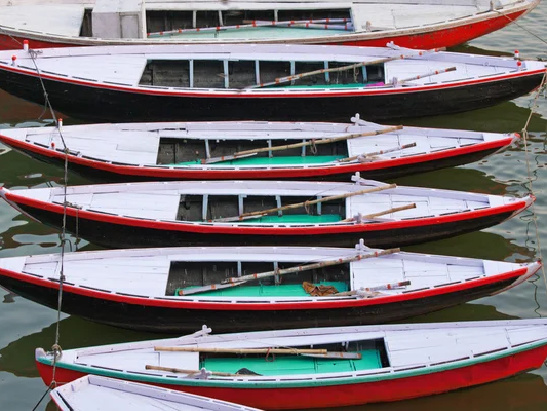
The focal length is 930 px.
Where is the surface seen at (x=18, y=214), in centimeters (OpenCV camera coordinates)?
(-602, 21, 2183)

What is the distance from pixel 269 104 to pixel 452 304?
8.27 m

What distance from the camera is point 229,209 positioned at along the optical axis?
66.9ft

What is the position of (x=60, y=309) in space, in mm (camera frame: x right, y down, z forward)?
(-3876, 1891, 16777)

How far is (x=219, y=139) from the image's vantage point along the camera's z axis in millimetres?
22051

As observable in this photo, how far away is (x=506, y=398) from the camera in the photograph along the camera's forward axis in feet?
55.5

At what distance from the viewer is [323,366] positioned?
1660 centimetres

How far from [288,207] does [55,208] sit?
486 centimetres

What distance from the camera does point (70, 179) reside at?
74.9 ft

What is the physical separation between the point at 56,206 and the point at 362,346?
6.89 m

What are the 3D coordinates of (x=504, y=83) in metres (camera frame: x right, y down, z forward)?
(6.11, -3.22, 24.57)

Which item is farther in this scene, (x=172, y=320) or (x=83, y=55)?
(x=83, y=55)

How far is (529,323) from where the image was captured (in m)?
16.8

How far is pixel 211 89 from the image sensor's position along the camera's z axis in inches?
927

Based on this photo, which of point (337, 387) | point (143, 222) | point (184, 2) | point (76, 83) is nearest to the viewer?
point (337, 387)

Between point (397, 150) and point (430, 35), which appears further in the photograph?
point (430, 35)

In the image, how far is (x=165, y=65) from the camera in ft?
81.9

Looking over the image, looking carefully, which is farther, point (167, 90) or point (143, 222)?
point (167, 90)

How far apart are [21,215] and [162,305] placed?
643cm

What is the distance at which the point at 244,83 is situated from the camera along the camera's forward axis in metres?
25.2

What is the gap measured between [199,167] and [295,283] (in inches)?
156

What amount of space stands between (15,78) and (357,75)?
901 centimetres

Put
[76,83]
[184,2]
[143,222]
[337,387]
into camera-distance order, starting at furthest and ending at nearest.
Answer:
[184,2]
[76,83]
[143,222]
[337,387]
